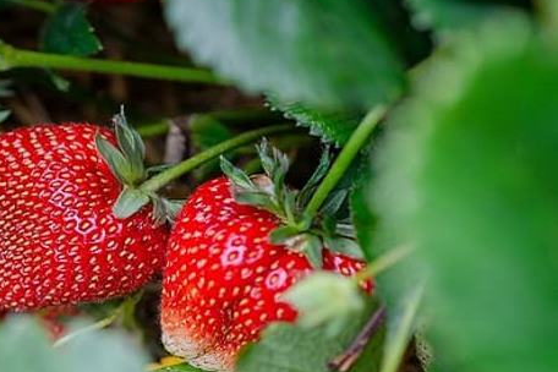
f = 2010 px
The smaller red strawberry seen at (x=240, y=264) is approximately 4 cm in width.
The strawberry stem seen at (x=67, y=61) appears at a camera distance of 44 cm.
